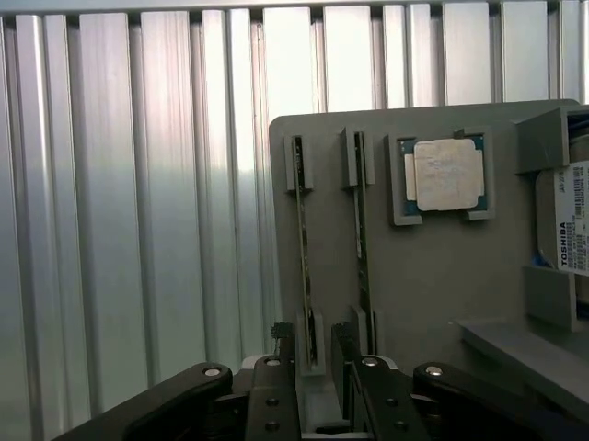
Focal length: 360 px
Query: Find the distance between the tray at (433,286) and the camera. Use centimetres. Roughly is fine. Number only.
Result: 24
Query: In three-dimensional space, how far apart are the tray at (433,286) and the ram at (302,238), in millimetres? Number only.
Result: 93
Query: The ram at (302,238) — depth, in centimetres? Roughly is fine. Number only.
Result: 22
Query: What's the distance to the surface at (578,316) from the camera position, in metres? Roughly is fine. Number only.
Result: 0.20
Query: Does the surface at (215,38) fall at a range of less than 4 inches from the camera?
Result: No.
